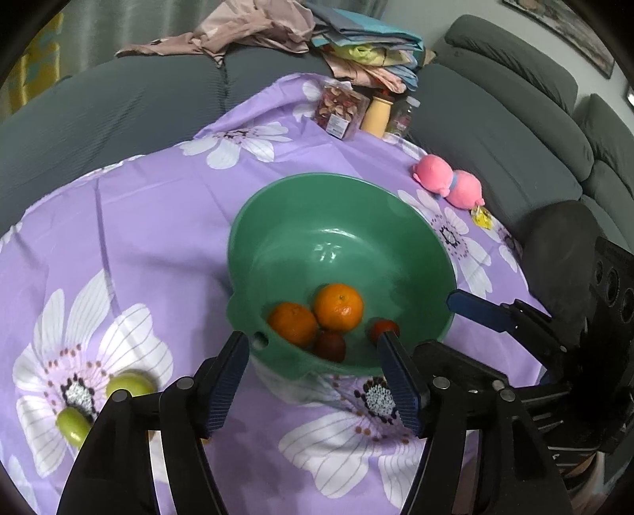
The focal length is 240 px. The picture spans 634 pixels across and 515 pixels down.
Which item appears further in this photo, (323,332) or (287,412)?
(323,332)

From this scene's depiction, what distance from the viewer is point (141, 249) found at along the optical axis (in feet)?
0.746

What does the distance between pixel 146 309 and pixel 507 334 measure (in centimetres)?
47.9

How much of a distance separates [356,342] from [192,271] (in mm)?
170

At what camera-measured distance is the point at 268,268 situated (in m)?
0.245

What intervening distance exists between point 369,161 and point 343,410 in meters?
0.473

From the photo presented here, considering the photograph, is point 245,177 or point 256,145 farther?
point 256,145

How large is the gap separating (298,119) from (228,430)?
60.3cm

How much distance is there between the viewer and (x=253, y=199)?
20.1 centimetres

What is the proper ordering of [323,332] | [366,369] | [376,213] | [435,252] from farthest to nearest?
[376,213] > [435,252] > [323,332] > [366,369]

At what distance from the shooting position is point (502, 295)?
359 mm

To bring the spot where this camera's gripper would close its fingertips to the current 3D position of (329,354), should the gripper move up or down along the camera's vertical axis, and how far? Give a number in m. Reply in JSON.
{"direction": "down", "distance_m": 0.036}

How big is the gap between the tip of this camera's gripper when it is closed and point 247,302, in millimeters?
50

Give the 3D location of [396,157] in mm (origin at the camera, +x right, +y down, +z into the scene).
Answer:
(205, -288, 546)

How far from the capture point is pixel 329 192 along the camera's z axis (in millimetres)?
260

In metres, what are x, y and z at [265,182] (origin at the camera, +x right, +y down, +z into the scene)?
(-0.072, -0.127, 0.327)

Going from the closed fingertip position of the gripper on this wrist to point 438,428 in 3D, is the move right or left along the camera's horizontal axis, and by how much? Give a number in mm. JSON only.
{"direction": "right", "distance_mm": 36}

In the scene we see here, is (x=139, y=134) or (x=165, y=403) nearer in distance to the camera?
(x=165, y=403)

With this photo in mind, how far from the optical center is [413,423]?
68mm

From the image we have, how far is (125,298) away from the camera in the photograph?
6.77 inches

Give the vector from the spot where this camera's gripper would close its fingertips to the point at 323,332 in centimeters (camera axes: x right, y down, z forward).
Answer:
(0.7, 2.0, 8.1)

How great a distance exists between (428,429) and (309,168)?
393 mm

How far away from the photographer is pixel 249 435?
158 millimetres

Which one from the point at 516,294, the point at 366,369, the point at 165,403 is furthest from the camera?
the point at 516,294

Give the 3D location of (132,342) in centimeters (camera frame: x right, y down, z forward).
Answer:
(-15.7, 6.1, 15.9)

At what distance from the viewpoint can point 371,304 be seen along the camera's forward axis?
260 millimetres

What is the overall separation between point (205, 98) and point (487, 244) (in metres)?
0.695
